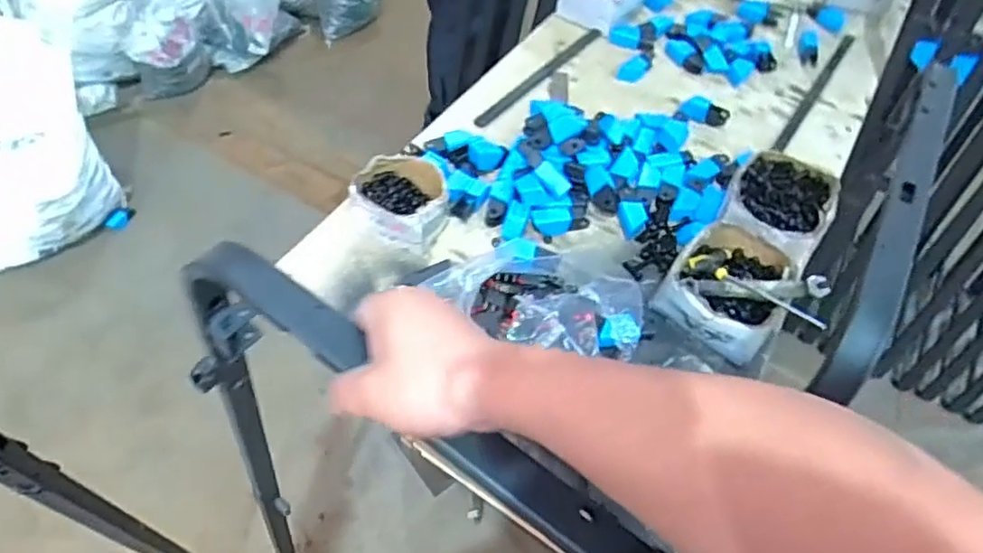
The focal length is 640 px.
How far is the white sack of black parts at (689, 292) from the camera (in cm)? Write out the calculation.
Edge pixels: (677, 256), (781, 327)
True span ~ 16.9 cm
Span in pixels = sqrt((781 - 677)**2 + (327 - 256)**2) = 126 px
Distance from the camera = focal length * true span / span in pixels = 640 * 16.9 / 126 = 85.8 cm
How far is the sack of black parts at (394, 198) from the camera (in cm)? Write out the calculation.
Edge pixels: (349, 200), (448, 200)
True span ~ 13.8 cm
Span in pixels = 448 - 349 = 99 px
Distance from the camera = focal length * true span / span in pixels = 640 * 13.8 / 99 = 89.2 cm
